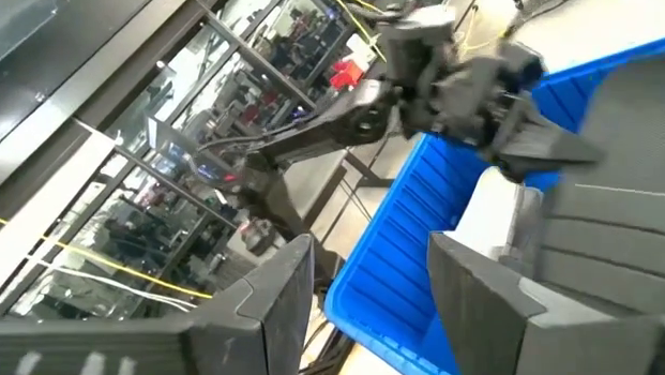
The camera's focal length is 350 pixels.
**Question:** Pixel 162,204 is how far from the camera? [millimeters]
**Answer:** 3477 millimeters.

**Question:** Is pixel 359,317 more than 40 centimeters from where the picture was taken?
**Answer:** Yes.

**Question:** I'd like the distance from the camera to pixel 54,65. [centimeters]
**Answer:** 288.0 centimeters.

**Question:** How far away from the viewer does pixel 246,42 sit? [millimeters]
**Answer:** 3760 millimeters.

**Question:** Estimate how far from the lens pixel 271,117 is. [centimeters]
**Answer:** 391.7 centimeters.

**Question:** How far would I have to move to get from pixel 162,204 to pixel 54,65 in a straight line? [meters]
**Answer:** 1.426 meters.

